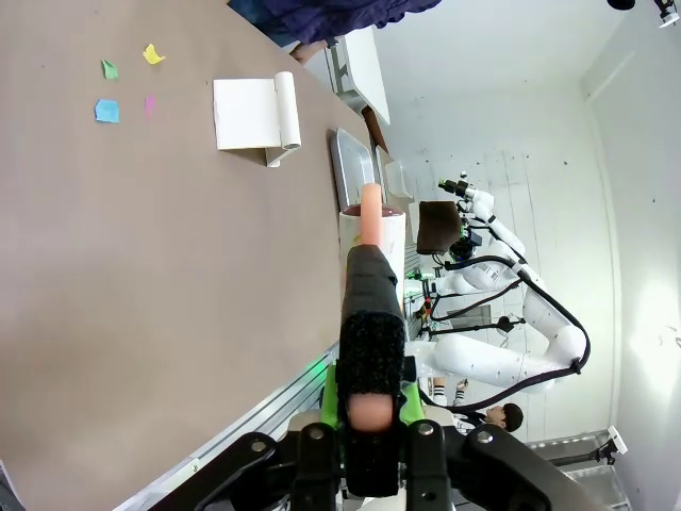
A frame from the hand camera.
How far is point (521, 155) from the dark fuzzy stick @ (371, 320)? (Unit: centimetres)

385

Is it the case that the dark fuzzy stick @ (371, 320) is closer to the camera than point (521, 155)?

yes

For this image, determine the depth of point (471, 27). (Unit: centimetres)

234

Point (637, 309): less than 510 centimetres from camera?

yes

